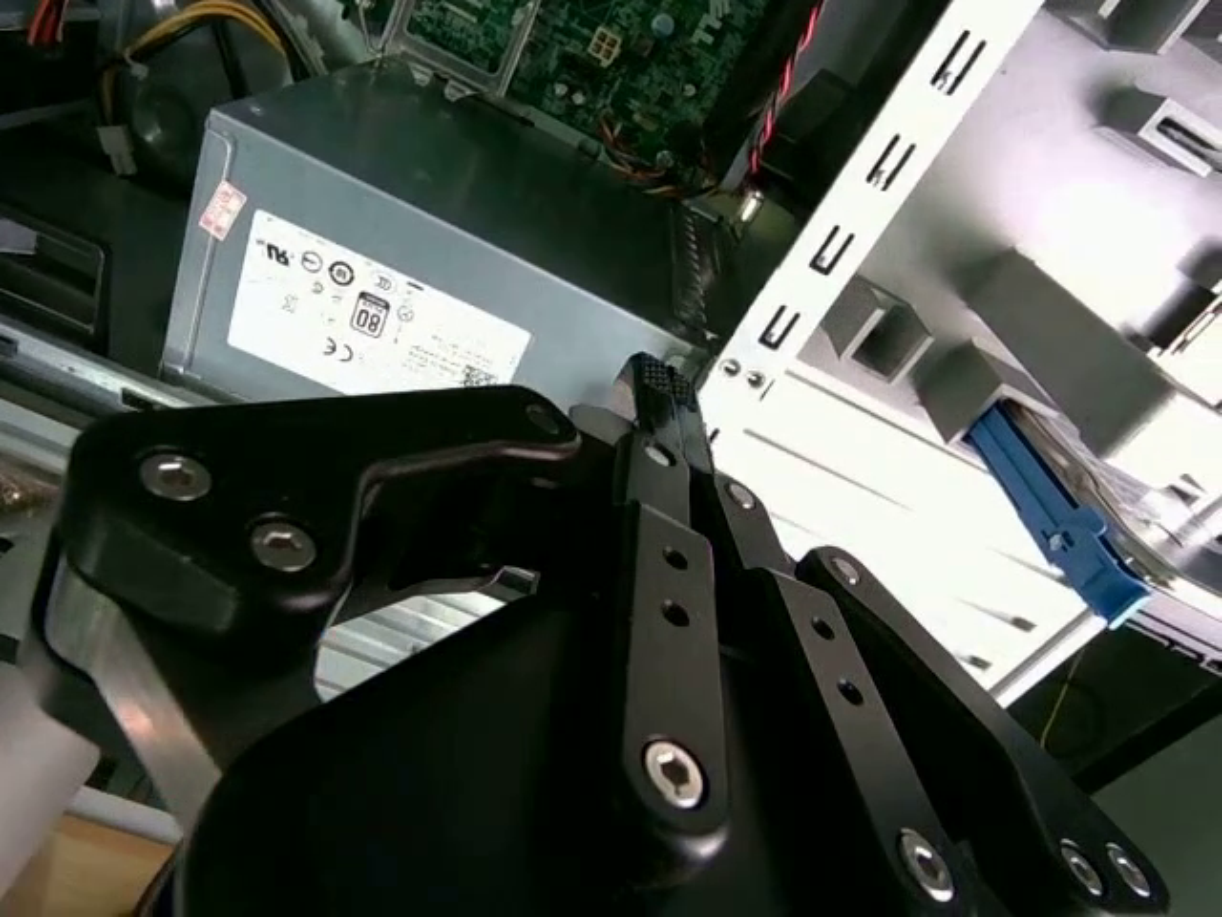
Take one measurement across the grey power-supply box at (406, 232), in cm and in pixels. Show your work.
Real size ≈ 15.6 cm
Edges: (188, 228), (673, 237)
Size in the image = √((673 - 188)² + (237 - 228)²) = 485 px
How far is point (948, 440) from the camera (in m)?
0.349
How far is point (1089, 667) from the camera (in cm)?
158.6
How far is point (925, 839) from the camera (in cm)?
6.8
